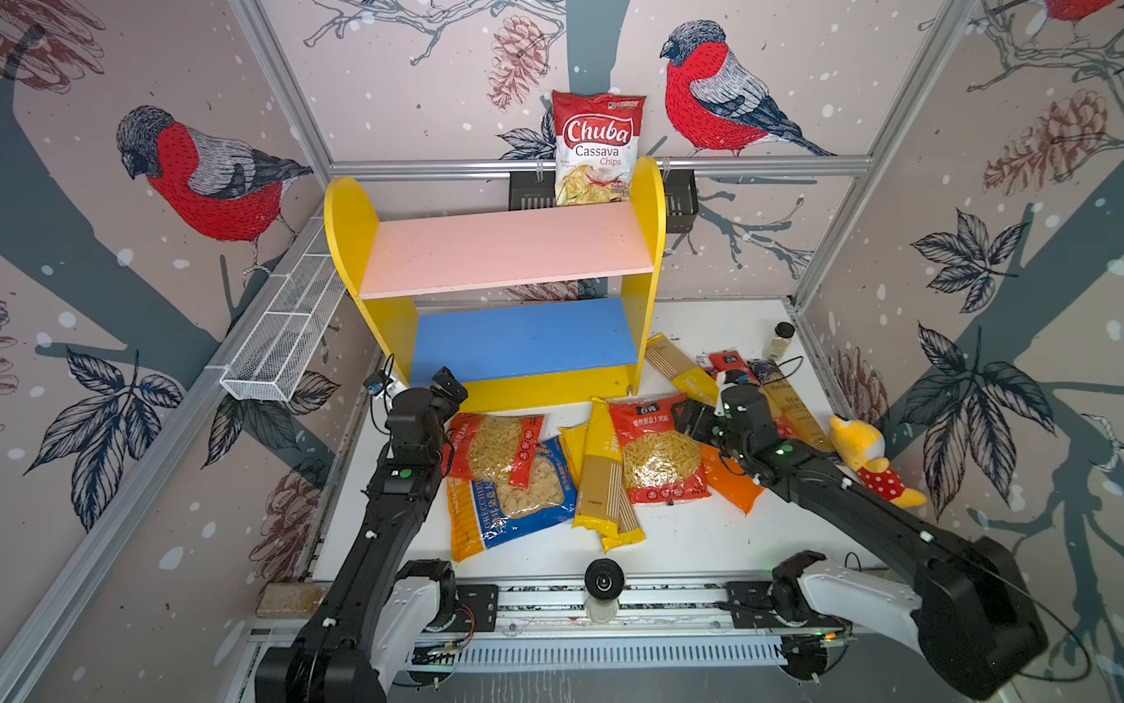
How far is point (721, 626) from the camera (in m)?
0.733
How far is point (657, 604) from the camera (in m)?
0.761
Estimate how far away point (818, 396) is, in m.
1.034
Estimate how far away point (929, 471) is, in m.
0.822
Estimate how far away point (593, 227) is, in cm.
80.0
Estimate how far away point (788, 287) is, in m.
1.244
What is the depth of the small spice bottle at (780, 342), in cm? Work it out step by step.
Actual span ≈ 10.5 cm
Edges: (769, 360), (790, 323)
Apparent span = sqrt((790 - 769)^2 + (360 - 323)^2) = 43 px
Focal length ≈ 430 px
Depth = focal length * actual span / apparent span = 430 * 10.5 / 43 = 105.0 cm
